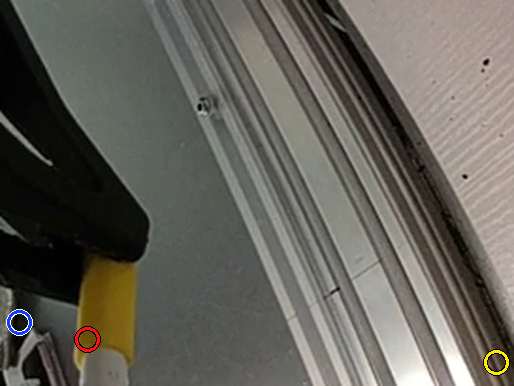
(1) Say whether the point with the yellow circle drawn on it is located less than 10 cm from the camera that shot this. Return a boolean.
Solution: false
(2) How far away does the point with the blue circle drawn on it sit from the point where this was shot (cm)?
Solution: 66.2
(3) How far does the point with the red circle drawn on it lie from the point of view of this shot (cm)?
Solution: 11.7
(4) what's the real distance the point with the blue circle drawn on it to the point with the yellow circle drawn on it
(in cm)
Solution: 55.1
